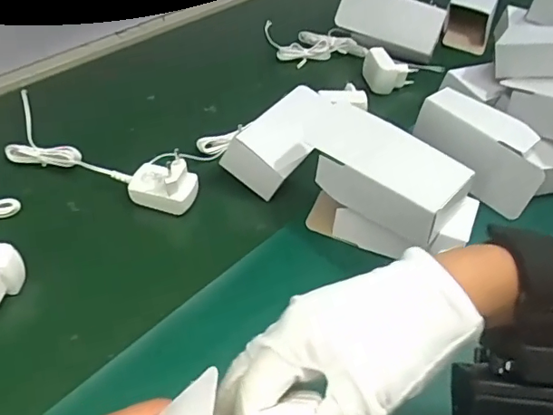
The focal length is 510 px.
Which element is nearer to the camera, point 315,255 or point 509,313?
point 509,313

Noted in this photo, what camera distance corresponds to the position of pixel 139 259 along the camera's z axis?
486mm

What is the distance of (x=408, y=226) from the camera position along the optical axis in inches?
16.67

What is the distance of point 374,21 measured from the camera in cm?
72.3

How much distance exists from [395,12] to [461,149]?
276mm

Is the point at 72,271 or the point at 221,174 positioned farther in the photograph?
the point at 221,174

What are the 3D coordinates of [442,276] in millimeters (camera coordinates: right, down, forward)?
(72, 30, 223)

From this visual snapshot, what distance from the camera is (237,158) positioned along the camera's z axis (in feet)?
1.66

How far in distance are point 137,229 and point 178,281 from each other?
6.5 centimetres

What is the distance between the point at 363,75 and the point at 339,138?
19.0 cm

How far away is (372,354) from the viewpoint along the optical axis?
216 millimetres

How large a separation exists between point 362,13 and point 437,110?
10.13 inches

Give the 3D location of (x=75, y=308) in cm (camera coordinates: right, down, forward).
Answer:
(-17.9, 9.0, 45.8)

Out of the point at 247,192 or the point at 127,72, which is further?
the point at 127,72

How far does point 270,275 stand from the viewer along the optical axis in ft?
1.34

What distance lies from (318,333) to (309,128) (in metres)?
0.38

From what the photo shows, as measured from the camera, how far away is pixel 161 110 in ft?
2.10

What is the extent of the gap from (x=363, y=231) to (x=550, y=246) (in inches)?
9.36

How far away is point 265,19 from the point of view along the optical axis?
80.0cm

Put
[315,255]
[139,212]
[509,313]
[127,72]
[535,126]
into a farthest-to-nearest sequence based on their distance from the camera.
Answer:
[127,72] > [535,126] > [139,212] > [315,255] > [509,313]

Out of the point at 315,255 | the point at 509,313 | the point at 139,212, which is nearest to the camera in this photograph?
the point at 509,313

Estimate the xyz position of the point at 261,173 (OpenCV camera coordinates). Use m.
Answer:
(-0.014, -0.033, 0.499)

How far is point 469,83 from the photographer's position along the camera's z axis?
62.0cm
